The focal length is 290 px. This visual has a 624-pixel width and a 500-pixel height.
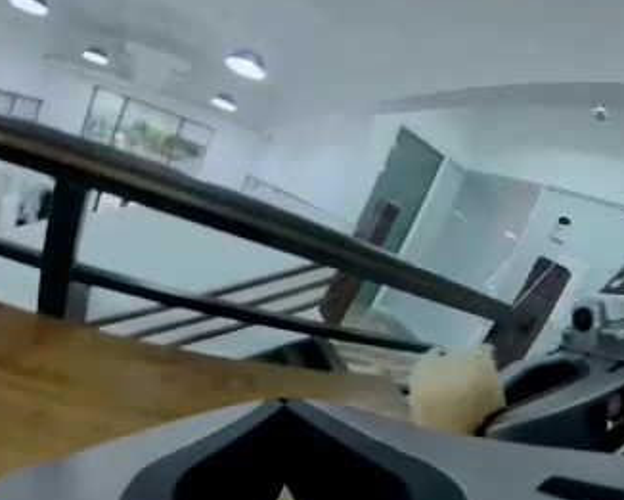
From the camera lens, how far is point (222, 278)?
2218 mm

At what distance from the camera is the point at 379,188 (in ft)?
12.456

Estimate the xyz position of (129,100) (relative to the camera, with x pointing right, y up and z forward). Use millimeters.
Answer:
(-3762, 3175, 4990)

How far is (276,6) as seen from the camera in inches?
126.05

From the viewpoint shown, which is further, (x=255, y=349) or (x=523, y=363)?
(x=255, y=349)

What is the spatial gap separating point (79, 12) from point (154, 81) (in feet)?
6.603

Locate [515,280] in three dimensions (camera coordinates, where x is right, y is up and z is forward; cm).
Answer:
(249.1, -36.4, 319.0)

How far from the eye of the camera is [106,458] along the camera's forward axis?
0.050 meters

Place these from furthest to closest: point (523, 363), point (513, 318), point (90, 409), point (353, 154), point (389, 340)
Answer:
1. point (353, 154)
2. point (513, 318)
3. point (389, 340)
4. point (90, 409)
5. point (523, 363)

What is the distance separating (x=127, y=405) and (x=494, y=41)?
268.6 centimetres

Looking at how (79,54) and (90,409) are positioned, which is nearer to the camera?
(90,409)

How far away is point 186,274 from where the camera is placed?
2.096m

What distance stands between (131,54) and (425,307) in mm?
7009

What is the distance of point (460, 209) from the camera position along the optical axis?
13.403 feet

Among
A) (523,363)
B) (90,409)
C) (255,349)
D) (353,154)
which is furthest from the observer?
(353,154)

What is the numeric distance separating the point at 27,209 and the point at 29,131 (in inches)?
264.79

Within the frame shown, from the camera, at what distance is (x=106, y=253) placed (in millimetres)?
1837

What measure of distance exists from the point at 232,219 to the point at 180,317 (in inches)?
70.71

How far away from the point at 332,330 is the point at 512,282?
3.446m

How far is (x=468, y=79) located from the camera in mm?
1807

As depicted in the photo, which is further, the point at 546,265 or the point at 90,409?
the point at 546,265

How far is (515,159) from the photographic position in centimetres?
331.9

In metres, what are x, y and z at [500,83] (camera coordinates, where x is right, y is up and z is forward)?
(1.237, 1.070, 1.580)
